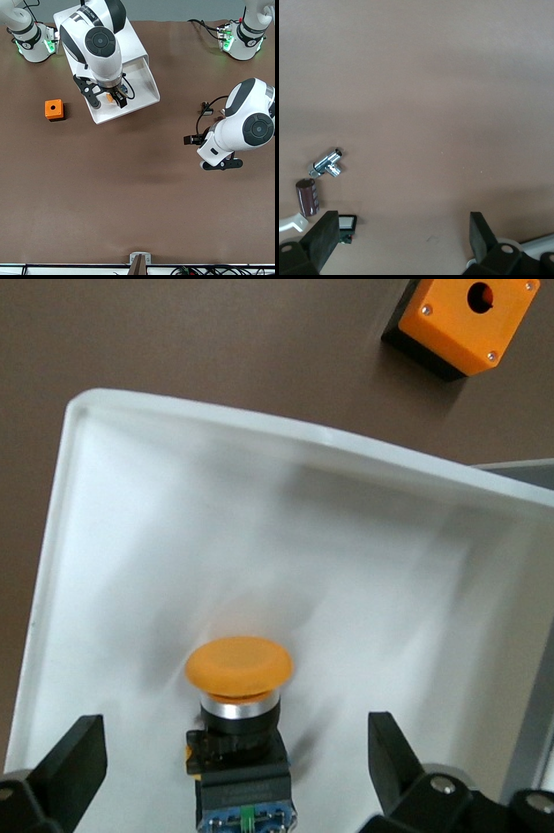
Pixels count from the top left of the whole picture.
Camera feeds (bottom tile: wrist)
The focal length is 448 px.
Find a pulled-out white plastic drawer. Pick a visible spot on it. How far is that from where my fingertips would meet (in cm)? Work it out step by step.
Where the fingertips would meet: pixel (236, 720), depth ≈ 16.4 cm
Pulled-out white plastic drawer: pixel (55, 626), depth ≈ 16.2 cm
Ahead = object depth − fingertip depth = 16.2 − 16.4 = -0.2 cm
Right of the fingertips ≈ -6.6 cm
Down from the fingertips ≈ -3.5 cm
Straight-line distance = √(ahead² + right² + down²) = √((-0.2)² + (-6.6)² + (-3.5)²) = 7.5 cm
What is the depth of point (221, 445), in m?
0.158
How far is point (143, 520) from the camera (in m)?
0.161
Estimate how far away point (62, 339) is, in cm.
34.1
